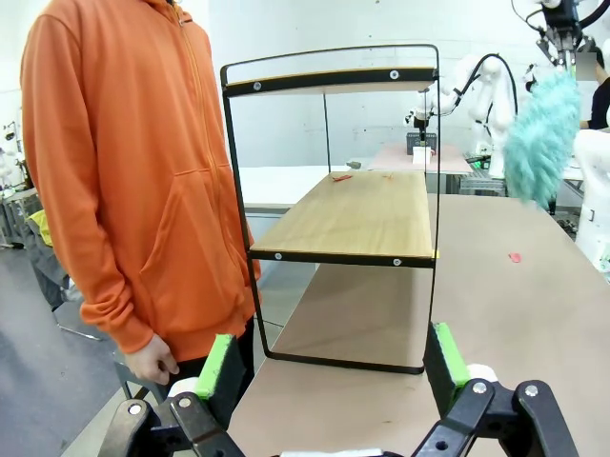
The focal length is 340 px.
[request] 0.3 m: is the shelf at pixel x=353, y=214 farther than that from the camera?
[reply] yep
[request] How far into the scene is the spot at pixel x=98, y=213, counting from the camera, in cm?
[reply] Along the camera's viewing axis, the spot at pixel x=98, y=213 is 48.9 cm out.
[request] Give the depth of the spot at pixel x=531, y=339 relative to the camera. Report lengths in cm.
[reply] The range from the camera to the spot at pixel x=531, y=339 is 41.2 cm.
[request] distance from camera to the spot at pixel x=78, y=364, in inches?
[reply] The spot at pixel x=78, y=364 lies at roughly 61.7 in from the camera.
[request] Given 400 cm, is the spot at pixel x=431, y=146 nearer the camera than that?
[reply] yep
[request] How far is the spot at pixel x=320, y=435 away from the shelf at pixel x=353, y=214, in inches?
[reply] A straight line from the spot at pixel x=320, y=435 to the shelf at pixel x=353, y=214 would be 10.9 in long.
